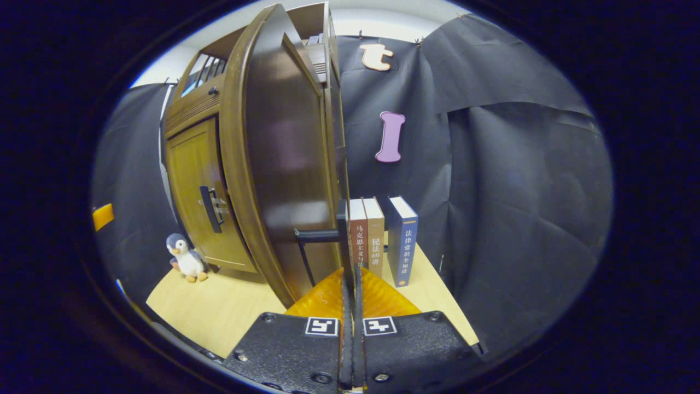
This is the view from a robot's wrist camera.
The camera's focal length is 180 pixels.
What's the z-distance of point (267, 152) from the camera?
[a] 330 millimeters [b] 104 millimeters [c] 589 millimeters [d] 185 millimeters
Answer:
b
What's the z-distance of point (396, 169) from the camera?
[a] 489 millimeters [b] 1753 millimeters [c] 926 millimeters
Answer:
c
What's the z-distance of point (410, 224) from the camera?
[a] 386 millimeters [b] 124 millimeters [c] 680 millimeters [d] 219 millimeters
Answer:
a
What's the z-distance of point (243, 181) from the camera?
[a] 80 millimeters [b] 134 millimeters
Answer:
a
